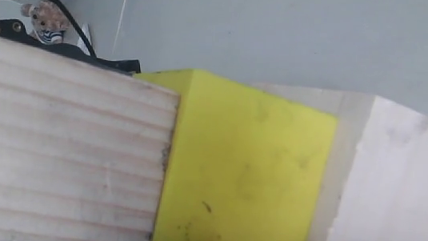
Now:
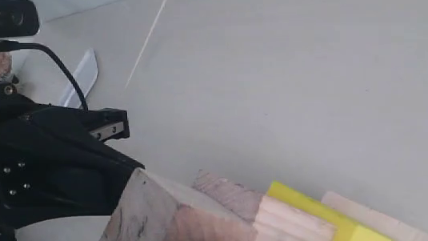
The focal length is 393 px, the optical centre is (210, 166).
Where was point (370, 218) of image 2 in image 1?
[291, 96]
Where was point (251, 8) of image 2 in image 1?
out of view
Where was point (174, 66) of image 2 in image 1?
[148, 14]
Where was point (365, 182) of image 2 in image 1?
[331, 78]
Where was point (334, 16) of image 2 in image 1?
out of view
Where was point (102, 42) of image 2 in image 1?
[94, 15]
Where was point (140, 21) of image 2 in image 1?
out of view
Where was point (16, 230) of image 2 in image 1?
hidden
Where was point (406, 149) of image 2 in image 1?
[375, 20]
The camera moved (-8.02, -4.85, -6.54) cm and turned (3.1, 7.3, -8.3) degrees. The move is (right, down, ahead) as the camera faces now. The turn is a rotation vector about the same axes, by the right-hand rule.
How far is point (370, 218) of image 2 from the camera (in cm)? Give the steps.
In image 1: (291, 96)
Lens distortion: small
Corrected for the turn = (291, 96) rotated by (-3.1, -7.3, 8.3) degrees = (247, 127)
Parallax in x = 247 − 370 = -123 px
Pixels from centre = 247 − 210 = 37 px
Depth = (focal length × move right − pixels from centre × move ahead) ÷ parallax = (393 × (-8.02) − 37 × (-6.54)) ÷ (-123) = (-3151.86 − (-241.98)) ÷ (-123) = -2909.88 ÷ (-123) = 23.7 cm
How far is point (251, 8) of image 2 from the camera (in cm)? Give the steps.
In image 1: out of view, so can't triangulate
Depth by eye ≈ 57.2 cm
